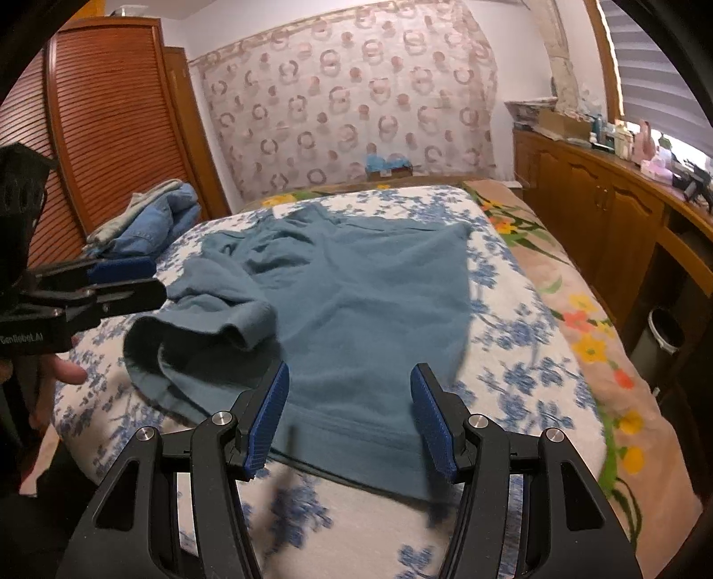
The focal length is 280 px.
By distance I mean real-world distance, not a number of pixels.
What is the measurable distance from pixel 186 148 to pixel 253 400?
5.175 feet

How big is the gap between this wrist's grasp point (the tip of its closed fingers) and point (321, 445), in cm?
4.1

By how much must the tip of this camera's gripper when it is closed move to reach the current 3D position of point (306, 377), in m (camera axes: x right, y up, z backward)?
(-0.026, -0.012, -0.028)

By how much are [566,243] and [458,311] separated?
1.56 m

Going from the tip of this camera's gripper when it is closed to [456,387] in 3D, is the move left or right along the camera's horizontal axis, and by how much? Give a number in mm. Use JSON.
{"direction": "right", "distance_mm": 59}

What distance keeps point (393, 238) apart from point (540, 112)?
184.4 cm

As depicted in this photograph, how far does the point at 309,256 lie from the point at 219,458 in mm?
237

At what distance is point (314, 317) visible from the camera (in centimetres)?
19.9

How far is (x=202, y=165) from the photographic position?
6.174 ft

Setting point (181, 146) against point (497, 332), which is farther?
point (181, 146)

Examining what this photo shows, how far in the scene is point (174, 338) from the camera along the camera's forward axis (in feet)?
0.56

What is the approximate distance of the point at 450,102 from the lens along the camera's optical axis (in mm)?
1532

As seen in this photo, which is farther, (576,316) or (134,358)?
(576,316)

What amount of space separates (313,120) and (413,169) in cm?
86.0

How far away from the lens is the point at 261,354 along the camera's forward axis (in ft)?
0.59

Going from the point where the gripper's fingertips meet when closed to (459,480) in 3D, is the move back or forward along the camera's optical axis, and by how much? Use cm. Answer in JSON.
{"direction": "back", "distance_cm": 6.9}

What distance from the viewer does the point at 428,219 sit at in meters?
0.31

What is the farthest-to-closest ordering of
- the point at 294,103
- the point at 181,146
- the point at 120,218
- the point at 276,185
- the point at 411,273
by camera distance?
the point at 276,185
the point at 294,103
the point at 181,146
the point at 120,218
the point at 411,273

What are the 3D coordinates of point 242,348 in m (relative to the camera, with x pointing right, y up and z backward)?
(-0.069, -0.034, -0.166)

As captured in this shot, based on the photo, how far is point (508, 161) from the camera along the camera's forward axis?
67.64 inches

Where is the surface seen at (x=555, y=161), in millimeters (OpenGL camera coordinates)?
(1194, 773, -1104)

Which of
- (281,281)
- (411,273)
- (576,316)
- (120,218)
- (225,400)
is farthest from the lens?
(576,316)

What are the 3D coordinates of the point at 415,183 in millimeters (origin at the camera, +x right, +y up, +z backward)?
(338, 565, -1281)

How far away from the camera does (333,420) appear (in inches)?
5.14

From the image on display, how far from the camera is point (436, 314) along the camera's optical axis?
179mm

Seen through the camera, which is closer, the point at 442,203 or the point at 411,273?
the point at 411,273

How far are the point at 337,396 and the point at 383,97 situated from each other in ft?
7.00
